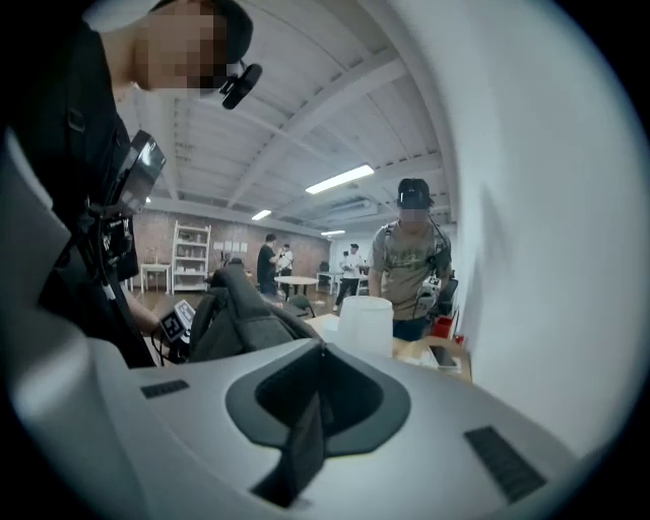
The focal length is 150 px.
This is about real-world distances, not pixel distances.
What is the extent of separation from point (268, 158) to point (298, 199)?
196.6 cm

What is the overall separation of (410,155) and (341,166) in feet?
4.090

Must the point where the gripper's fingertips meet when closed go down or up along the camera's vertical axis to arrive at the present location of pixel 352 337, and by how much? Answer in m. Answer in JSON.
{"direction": "down", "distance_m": 0.110}

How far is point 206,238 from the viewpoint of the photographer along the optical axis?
3.742m

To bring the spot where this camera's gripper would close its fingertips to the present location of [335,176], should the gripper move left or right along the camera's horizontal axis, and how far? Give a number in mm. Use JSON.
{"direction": "right", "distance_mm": 161}

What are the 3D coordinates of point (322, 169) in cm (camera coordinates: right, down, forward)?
(-4.1, -174.6, 276.2)

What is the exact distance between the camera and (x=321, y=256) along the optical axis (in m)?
5.857

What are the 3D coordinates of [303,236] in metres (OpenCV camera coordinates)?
(-0.779, -0.799, 5.510)

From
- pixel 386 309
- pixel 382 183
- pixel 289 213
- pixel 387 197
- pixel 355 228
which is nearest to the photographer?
pixel 386 309

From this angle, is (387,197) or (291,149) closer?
(291,149)

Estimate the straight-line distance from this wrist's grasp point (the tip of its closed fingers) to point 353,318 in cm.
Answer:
21.5

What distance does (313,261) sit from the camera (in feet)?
18.614

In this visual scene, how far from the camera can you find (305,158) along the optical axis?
2.466m

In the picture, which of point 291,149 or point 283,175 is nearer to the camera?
point 291,149

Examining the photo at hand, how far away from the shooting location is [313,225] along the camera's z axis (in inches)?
209.27

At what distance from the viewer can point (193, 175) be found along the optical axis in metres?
2.563

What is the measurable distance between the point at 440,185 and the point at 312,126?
2937 millimetres

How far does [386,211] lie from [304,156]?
2.763 meters

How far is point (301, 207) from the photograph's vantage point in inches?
157.13

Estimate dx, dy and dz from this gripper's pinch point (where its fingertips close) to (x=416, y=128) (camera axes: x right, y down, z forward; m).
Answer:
(1.259, -1.812, 1.414)

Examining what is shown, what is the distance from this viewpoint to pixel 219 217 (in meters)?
3.921

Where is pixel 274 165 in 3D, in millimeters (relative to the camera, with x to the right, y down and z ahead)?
(-949, -1775, 2591)

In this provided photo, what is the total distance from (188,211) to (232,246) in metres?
1.629

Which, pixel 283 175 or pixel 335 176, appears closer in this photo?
pixel 335 176

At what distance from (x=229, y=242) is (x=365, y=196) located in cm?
405.9

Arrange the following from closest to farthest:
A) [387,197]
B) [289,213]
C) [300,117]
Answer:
[300,117]
[387,197]
[289,213]

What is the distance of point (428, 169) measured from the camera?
1986 mm
